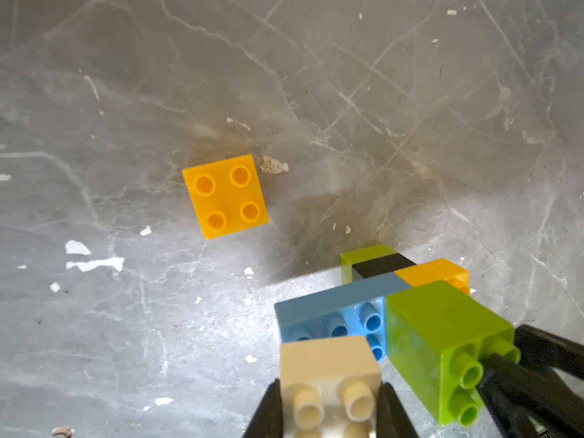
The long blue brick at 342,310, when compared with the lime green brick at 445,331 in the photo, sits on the left.
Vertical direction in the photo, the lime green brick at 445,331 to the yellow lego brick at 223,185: up.
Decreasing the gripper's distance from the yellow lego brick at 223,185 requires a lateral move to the left.
